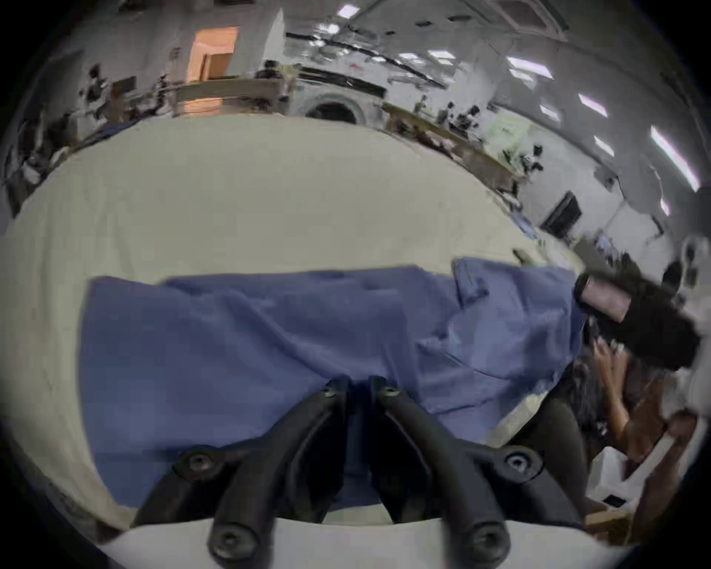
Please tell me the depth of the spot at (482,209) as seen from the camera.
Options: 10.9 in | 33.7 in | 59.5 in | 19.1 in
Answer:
19.1 in
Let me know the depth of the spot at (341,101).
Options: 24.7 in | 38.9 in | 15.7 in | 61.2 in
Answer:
38.9 in
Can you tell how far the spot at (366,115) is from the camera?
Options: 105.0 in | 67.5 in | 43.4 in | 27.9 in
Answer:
43.4 in
